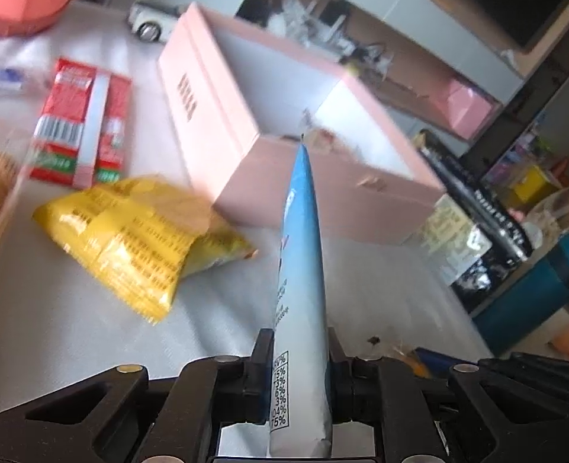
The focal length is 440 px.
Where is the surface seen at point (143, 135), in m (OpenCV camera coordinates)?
(-0.098, -0.066, 0.293)

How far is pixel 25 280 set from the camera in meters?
0.172

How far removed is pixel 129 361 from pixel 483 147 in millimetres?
2874

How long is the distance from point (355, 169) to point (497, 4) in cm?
219.0

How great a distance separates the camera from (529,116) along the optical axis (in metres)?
2.562

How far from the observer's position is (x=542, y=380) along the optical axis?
212mm

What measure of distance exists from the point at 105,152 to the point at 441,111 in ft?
8.187

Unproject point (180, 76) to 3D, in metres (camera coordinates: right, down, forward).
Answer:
(-0.082, -0.121, 0.326)

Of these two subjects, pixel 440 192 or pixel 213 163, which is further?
pixel 440 192

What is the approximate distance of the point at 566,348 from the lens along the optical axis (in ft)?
2.304

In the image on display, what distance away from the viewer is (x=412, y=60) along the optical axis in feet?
7.165

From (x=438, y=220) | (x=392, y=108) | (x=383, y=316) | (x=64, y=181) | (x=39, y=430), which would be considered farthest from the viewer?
(x=392, y=108)

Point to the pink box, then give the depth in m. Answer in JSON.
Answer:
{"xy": [232, 124], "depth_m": 0.254}

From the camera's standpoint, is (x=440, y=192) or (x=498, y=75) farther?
(x=498, y=75)

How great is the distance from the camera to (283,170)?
0.259 m

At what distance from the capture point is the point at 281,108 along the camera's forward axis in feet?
1.467

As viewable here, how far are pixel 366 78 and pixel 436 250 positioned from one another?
1617mm

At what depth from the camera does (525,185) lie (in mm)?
3222
